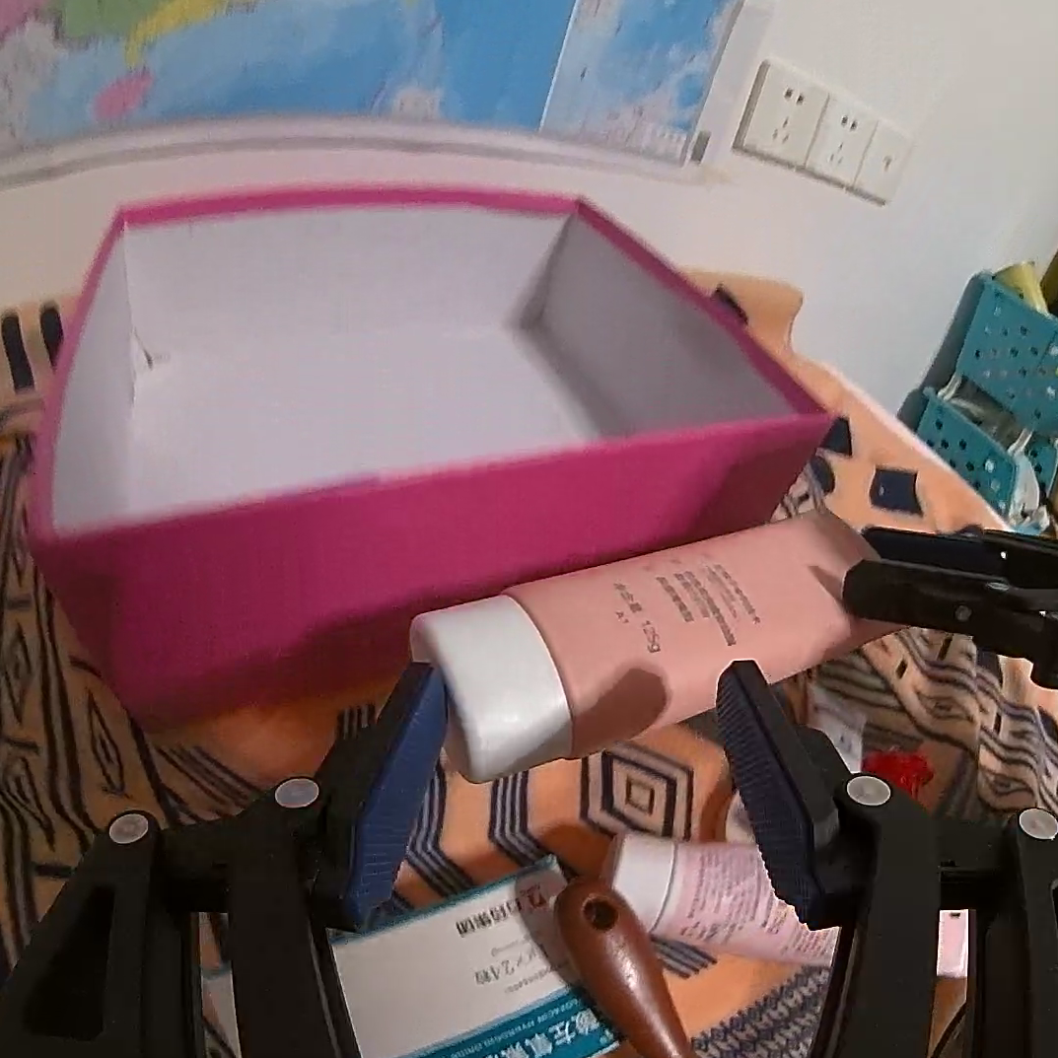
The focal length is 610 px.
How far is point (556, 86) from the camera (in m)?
0.331
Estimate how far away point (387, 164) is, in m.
0.322
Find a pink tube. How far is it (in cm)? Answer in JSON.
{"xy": [662, 632], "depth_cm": 14.0}
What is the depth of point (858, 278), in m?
0.619
